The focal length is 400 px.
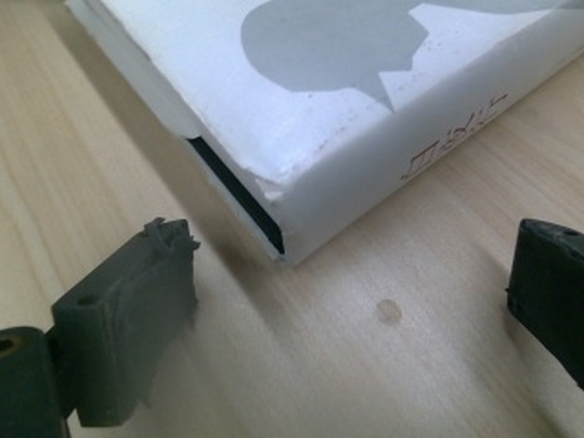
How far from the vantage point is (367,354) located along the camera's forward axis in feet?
0.310

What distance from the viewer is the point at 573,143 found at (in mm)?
120

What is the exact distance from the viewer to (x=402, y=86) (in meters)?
0.082

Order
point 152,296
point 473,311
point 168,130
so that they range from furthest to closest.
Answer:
1. point 168,130
2. point 473,311
3. point 152,296

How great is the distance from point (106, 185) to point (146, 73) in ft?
0.128

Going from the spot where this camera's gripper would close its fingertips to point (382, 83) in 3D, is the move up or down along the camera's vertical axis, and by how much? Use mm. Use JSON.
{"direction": "up", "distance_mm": 35}

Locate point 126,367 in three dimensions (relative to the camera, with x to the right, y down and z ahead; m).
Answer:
(-0.027, 0.024, 0.067)

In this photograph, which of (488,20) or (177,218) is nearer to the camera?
(488,20)

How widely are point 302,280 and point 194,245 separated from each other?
2.9cm

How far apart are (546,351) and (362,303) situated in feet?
0.150

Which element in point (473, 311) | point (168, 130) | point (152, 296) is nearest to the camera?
point (152, 296)

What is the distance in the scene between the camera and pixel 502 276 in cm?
10.1

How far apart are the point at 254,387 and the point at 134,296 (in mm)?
40

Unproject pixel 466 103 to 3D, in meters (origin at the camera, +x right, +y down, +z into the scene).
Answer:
(0.042, -0.028, 0.093)

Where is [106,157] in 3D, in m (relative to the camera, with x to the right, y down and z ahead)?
(-0.059, -0.019, 0.129)

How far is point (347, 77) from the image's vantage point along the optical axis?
0.084 m

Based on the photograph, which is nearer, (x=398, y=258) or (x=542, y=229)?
(x=542, y=229)

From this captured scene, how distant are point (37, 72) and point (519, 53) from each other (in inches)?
6.31

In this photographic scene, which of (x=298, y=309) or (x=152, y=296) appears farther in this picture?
(x=298, y=309)

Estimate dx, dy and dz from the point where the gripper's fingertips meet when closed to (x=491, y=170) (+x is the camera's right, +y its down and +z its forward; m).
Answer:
(0.045, -0.021, 0.006)

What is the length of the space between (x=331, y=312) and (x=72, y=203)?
0.083 meters

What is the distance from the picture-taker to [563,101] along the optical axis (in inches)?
5.07

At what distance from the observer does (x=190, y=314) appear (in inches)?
4.03

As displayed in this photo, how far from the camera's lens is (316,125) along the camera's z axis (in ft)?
0.258

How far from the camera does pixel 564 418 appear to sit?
85mm

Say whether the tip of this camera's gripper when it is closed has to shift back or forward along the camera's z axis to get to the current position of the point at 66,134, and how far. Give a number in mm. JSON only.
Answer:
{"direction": "forward", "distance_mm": 24}

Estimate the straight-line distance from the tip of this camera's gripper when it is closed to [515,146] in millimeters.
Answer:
63
